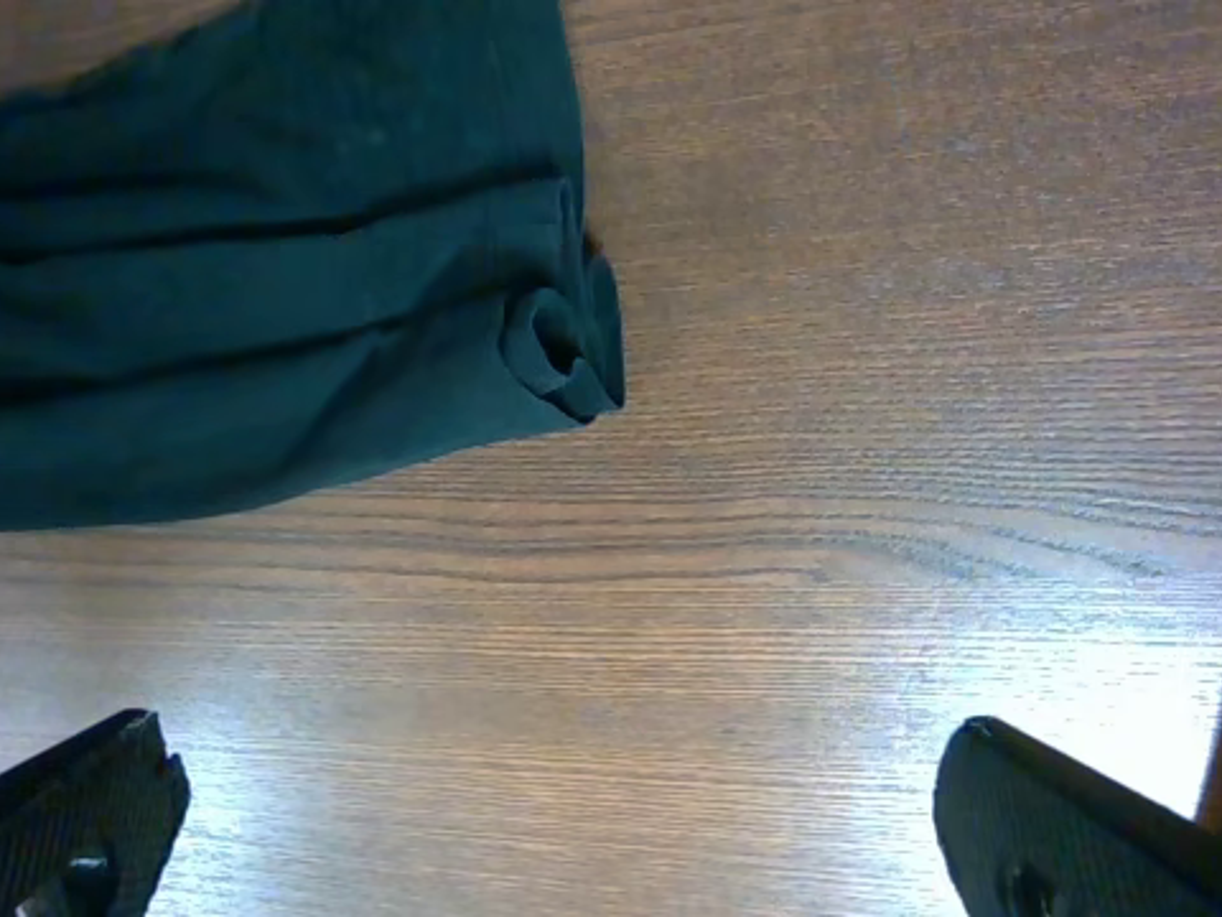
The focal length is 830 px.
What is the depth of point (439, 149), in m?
0.267
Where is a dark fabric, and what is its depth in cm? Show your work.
Pixel: (199, 284)
Endpoints: (115, 65), (204, 512)
Span in the image = √((204 − 115)² + (512 − 65)²) = 456 px
Actual span ≈ 16.1 cm
Depth = focal length × actual span / span in the image = 830 × 16.1 / 456 = 29.3 cm
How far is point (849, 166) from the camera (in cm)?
24.4
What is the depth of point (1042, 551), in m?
0.249
